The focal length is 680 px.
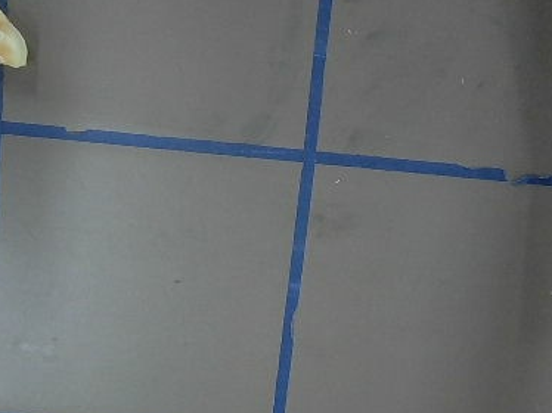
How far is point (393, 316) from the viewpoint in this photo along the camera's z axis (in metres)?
0.557

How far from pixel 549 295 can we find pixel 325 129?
8.87 inches

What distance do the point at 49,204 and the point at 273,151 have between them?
0.182 metres

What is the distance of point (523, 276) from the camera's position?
1.825ft

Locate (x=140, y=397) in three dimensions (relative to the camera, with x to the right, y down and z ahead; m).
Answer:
(-0.111, 0.157, 0.559)

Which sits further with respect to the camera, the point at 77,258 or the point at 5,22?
the point at 77,258

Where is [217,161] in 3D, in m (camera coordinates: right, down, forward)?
(-0.046, -0.035, 0.530)

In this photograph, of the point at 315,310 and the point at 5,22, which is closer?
the point at 5,22

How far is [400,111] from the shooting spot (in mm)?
530

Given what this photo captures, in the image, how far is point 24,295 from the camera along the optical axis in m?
0.542

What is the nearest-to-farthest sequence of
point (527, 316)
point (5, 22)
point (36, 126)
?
point (5, 22) → point (36, 126) → point (527, 316)

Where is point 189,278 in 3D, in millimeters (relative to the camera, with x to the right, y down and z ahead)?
(-69, 57, 545)

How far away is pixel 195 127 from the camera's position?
20.68 inches

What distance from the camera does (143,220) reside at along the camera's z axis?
1.757 feet

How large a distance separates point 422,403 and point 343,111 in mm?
248

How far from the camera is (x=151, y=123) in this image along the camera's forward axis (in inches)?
20.60

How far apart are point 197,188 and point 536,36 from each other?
28.4cm

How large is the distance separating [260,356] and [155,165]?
0.577 feet

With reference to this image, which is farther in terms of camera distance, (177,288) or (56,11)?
(177,288)

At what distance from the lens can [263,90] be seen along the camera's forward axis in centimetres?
52.3

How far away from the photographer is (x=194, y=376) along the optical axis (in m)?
0.558

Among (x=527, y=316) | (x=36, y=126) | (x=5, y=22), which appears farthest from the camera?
(x=527, y=316)

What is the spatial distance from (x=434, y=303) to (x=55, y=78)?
1.139 ft
